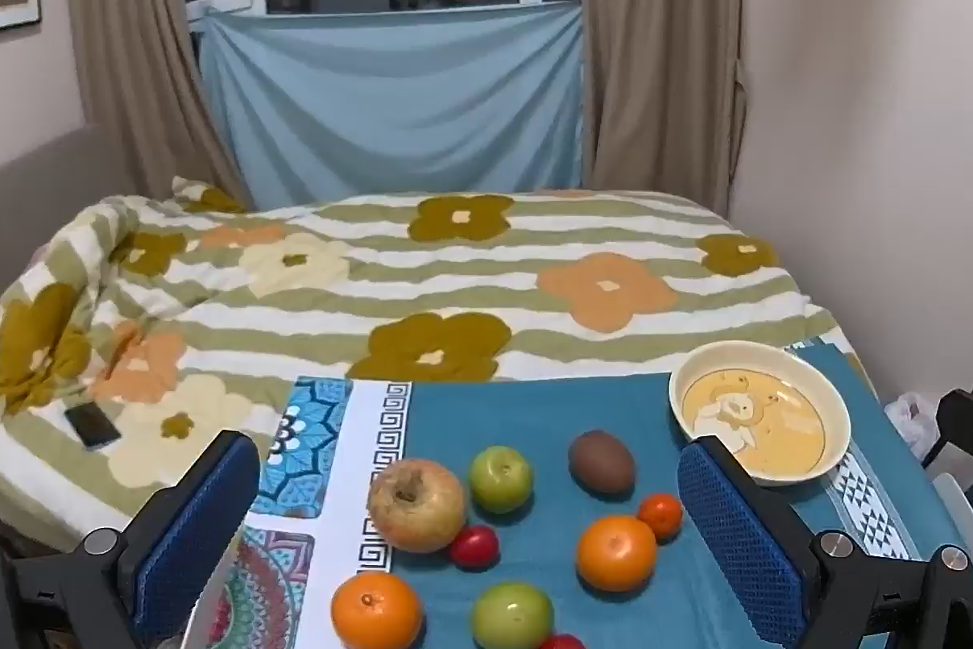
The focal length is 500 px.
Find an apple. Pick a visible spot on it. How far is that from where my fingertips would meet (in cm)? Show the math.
Where the fingertips would meet: at (468, 424), depth ≈ 13.1 cm
Apple: at (498, 472), depth ≈ 36.0 cm
Ahead = object depth - fingertip depth = 36.0 - 13.1 = 22.9 cm
Right of the fingertips ≈ 2.2 cm
Down from the fingertips ≈ 9.9 cm
Distance = √(ahead² + right² + down²) = √(22.9² + 2.2² + 9.9²) = 25.0 cm
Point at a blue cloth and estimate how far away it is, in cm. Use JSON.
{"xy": [329, 108], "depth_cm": 154.0}
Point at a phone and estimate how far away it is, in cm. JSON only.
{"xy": [92, 425], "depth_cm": 66.6}
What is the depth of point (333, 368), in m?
0.845
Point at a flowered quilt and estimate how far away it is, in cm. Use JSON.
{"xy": [185, 312], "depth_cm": 97.5}
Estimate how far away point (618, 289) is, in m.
1.008
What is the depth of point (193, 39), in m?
1.359
